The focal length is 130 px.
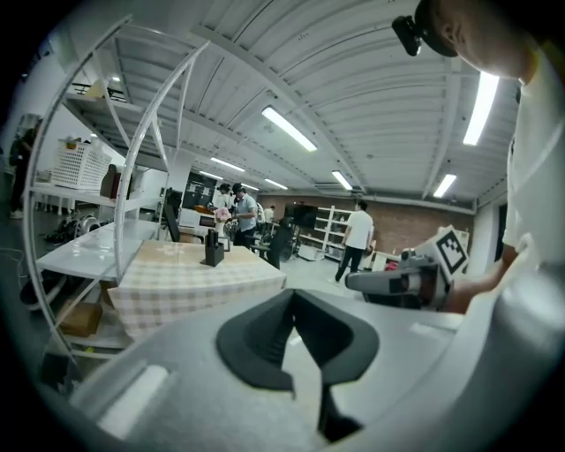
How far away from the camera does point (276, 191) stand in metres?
5.874

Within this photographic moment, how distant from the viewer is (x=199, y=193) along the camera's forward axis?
184.39 inches

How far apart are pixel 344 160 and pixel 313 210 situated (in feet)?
6.209

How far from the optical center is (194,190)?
180.33 inches

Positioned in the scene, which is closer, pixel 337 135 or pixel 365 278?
pixel 365 278

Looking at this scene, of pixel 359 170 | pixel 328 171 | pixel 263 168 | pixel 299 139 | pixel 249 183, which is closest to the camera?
pixel 299 139

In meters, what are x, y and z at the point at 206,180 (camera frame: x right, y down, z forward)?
(-3.354, -1.787, 4.794)

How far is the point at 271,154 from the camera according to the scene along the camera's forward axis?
140.68 inches

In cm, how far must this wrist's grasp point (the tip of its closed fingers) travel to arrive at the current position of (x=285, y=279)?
74.7

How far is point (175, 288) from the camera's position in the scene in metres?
0.382

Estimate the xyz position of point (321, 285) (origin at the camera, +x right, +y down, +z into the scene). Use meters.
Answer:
(0.648, 1.195, 2.415)

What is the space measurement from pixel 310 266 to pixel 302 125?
3.324 meters

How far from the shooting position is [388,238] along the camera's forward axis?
3.920 metres

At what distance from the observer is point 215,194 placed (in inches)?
199.16

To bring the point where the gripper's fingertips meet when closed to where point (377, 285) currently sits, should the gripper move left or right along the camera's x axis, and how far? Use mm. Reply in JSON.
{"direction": "right", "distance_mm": 108}

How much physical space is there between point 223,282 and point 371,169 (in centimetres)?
398.2

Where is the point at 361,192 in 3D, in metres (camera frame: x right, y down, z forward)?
(2.652, -1.172, 4.421)

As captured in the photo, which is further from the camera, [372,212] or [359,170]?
[372,212]

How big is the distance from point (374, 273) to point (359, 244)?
2.392 meters

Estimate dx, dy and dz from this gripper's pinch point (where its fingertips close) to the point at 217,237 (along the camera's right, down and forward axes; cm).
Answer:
(-44.5, 2.6, 65.4)

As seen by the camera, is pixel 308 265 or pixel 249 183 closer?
pixel 308 265

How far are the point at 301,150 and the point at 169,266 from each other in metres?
3.503

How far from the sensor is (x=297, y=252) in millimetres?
4385

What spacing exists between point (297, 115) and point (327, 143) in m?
0.776

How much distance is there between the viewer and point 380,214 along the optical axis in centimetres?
420.6

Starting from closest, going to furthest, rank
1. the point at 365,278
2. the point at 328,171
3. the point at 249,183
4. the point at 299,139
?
the point at 365,278 < the point at 299,139 < the point at 328,171 < the point at 249,183

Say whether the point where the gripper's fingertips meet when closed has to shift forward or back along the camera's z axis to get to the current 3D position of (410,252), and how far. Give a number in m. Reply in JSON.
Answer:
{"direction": "forward", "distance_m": 0.065}
